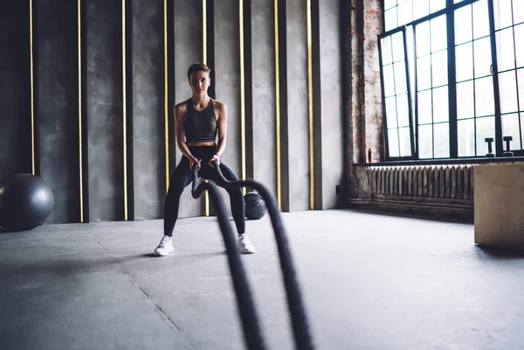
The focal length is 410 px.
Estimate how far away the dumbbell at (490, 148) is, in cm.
503.9
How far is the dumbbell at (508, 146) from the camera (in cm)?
489.5
